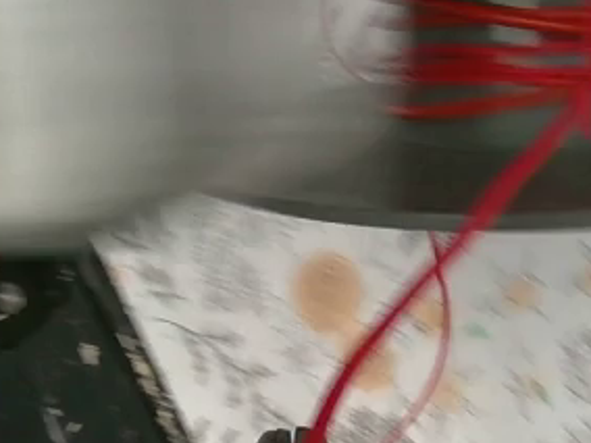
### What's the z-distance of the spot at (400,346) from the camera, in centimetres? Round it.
The spot at (400,346) lies at roughly 39 cm from the camera.

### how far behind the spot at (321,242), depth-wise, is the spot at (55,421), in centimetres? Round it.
Relative to the camera, the spot at (55,421) is deeper than the spot at (321,242) by 8 cm.

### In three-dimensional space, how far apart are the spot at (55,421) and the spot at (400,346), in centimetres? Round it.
The straight-line distance between the spot at (55,421) and the spot at (400,346) is 24 cm.

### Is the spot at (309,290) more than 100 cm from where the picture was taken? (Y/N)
N

